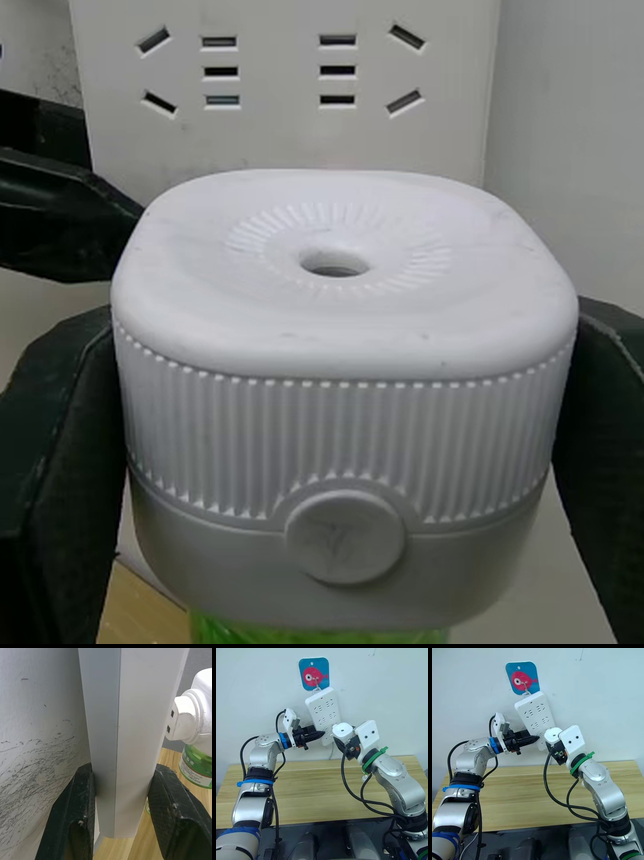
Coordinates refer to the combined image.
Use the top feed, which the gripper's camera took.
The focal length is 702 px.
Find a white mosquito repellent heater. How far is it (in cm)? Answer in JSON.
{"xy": [342, 355], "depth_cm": 6.9}
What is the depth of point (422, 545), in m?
0.076
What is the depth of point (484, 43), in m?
0.127
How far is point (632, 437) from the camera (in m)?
0.072
